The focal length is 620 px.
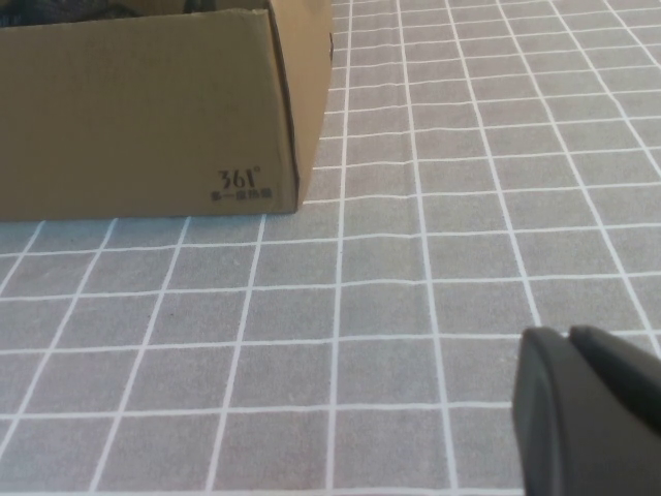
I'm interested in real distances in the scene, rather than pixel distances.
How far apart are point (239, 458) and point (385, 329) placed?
9.4 centimetres

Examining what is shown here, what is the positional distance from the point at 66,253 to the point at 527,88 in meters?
0.35

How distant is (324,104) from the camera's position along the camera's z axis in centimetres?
48.6

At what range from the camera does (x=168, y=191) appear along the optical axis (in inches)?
14.97

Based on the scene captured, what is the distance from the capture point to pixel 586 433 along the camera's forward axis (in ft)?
0.21

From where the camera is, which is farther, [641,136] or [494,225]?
[641,136]

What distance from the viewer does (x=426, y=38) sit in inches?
22.69

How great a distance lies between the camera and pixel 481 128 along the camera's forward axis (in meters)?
0.45

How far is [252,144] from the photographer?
35.2 centimetres

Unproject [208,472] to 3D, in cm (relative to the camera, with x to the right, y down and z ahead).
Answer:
(-4.6, 8.9, 25.5)

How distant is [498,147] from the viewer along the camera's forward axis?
42.4 cm

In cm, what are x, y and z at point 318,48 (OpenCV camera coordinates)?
(-0.2, -15.2, 45.7)

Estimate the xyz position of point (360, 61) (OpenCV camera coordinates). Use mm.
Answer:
(35, -172, 552)

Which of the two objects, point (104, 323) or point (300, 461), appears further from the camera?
point (104, 323)

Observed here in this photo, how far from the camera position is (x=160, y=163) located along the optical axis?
0.36 m

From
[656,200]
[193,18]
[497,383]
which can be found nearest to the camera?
[497,383]

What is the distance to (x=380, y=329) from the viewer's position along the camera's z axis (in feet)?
1.00

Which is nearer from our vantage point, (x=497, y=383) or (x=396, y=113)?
(x=497, y=383)

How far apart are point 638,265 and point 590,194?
65mm

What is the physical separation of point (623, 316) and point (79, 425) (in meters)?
0.26

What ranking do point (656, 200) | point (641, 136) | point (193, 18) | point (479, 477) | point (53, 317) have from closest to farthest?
point (479, 477), point (193, 18), point (53, 317), point (656, 200), point (641, 136)

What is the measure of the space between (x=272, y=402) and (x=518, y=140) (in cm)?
26.2

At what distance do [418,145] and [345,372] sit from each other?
205 mm
